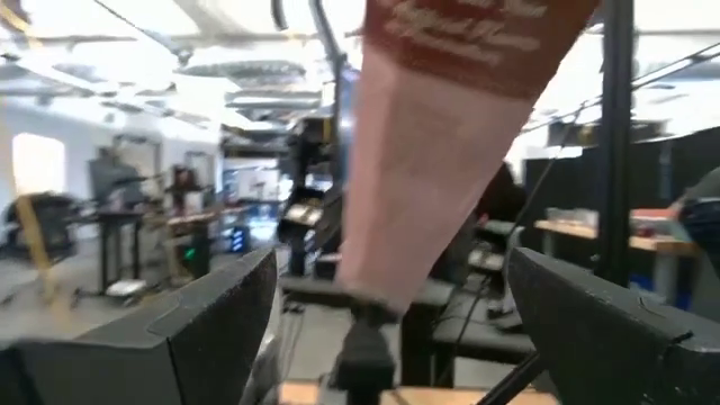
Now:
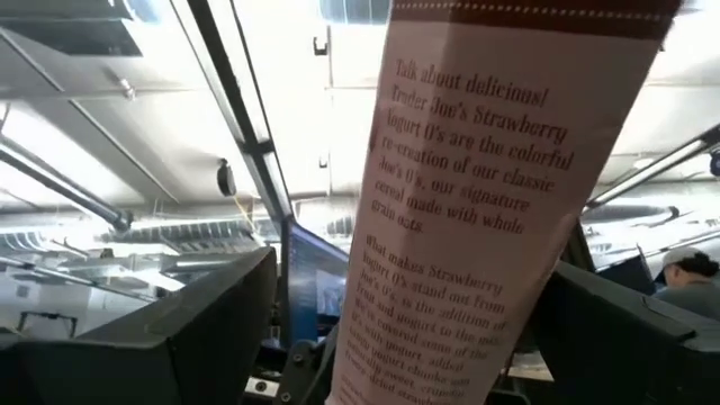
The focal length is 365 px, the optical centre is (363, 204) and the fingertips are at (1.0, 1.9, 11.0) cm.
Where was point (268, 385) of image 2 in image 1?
[312, 216]
